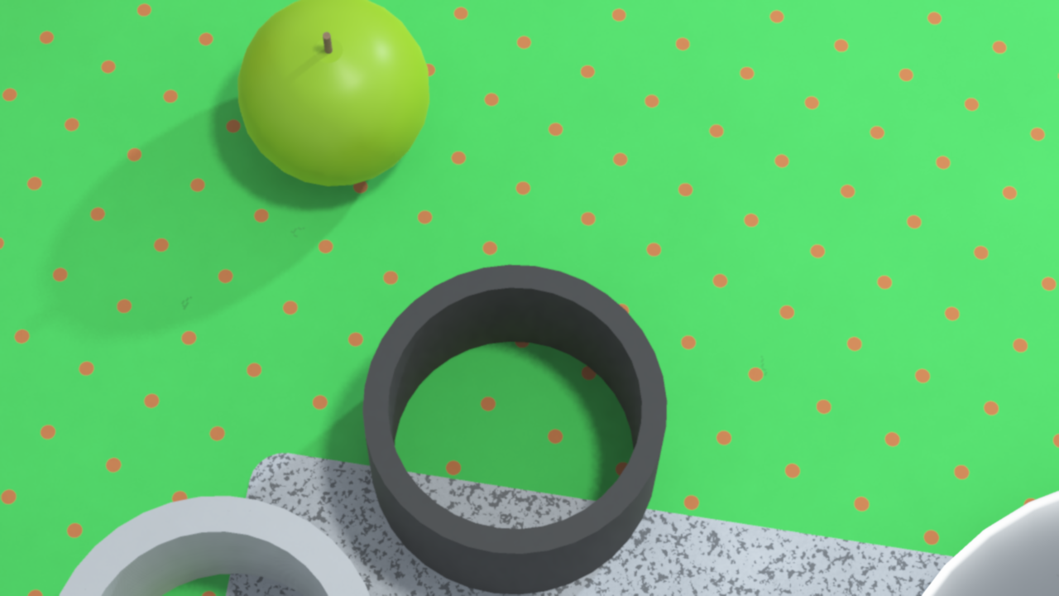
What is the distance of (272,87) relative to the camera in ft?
2.567

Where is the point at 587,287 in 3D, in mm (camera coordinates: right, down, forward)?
(18, -3, 763)

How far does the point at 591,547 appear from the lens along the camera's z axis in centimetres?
75.0

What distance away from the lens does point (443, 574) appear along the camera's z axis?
775 millimetres

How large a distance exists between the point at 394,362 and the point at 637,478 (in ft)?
0.266

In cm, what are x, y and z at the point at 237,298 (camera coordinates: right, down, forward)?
(-9.5, 0.0, 81.2)

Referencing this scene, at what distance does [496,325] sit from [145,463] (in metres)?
0.119

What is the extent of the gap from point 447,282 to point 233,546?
10.2cm

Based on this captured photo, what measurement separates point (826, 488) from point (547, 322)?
10.3cm

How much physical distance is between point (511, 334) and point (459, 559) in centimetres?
8.5

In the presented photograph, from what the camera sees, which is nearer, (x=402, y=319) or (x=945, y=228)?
(x=402, y=319)

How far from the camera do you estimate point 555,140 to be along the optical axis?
0.833m

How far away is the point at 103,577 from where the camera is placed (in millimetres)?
728

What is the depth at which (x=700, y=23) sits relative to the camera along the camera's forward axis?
0.850 meters

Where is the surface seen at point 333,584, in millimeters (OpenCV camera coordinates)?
(-57, 83, 728)

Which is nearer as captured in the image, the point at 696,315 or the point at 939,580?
the point at 939,580

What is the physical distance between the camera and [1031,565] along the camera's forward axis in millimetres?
768

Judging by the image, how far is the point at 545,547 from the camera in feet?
2.405

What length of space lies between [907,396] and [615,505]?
0.119 metres

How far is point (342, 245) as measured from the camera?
0.819 m

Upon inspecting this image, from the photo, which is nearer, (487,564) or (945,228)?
(487,564)
